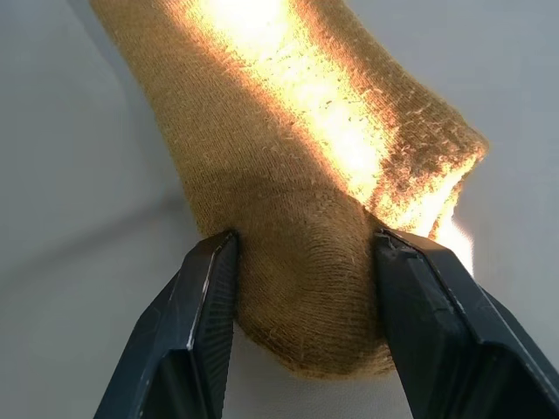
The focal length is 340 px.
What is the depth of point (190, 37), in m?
0.12
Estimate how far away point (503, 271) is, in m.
0.10
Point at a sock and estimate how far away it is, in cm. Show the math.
Pixel: (306, 141)
Edge pixels: (191, 207), (435, 95)
Span in the image = √((435 - 191)² + (207 - 95)²) = 268 px
Actual span ≈ 8.2 cm
Depth = focal length · actual span / span in the image = 340 · 8.2 / 268 = 10.4 cm
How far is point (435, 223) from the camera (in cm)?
10.1
